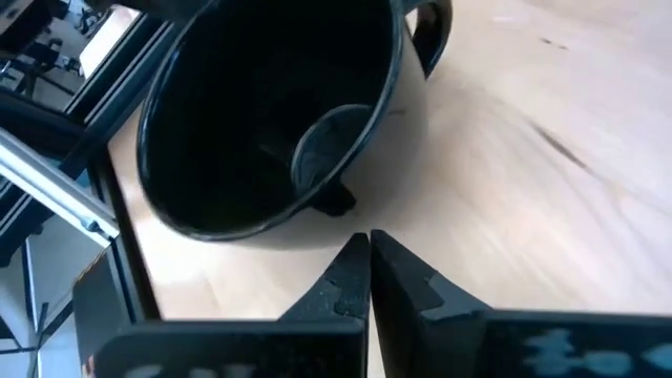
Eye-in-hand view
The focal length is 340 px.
> For this photo, is pixel (335, 39) or pixel (285, 300) closer to the camera? Tell me briefly.
The closer one is pixel (335, 39).
> Which is more close to camera, pixel (465, 222) or pixel (40, 109)? Tell me briefly.
Pixel (465, 222) sits closer.
> Let me know the depth of pixel (40, 21). Tell me briefly.
Somewhere near 17.6cm.
> Pixel (351, 255) from pixel (335, 39), distance? Tell me briefly.
Approximately 11.3cm.
> What's the range from the camera to pixel (284, 18)? Tell me briefly.
Pixel (284, 18) sits about 15.4cm away.
> Give me the depth of pixel (351, 255). Tell me briefly.
About 8.5cm from the camera.
> Could you work out the distance between pixel (40, 21) and pixel (285, 300)? Tell me briefly.
About 19.4cm, straight-line.
> How far is pixel (40, 109) to pixel (284, 18)? Tell me briefly.
Best guess: 26.8cm.
